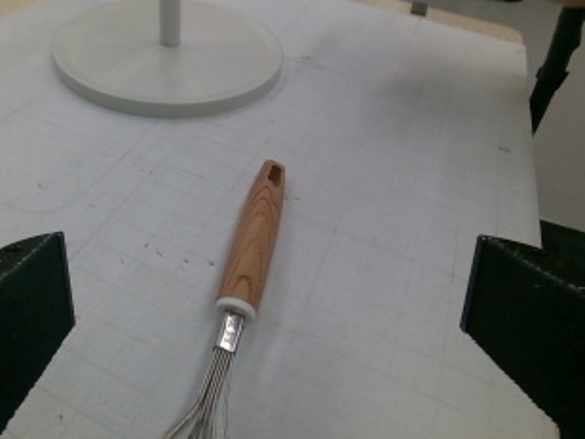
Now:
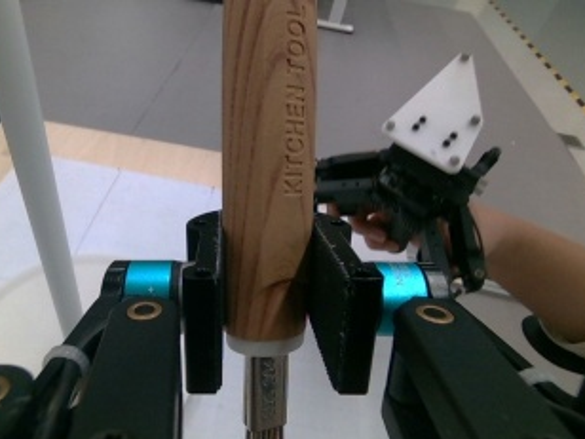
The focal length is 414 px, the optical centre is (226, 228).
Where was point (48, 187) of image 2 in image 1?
out of view
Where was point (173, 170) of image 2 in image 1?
out of view
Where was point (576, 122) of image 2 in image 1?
out of view
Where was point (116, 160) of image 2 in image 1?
out of view
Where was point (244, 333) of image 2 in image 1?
moved
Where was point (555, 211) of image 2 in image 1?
out of view
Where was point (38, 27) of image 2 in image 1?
out of view
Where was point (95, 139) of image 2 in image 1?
out of view
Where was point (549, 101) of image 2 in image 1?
out of view
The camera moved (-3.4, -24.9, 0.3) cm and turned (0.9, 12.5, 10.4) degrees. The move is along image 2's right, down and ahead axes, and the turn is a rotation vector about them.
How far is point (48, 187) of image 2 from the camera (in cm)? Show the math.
Same point in image 1: out of view, so can't triangulate
Estimated depth ≈ 22.3 cm
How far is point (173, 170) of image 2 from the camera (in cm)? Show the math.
Same point in image 1: out of view, so can't triangulate
Estimated depth ≈ 57.3 cm
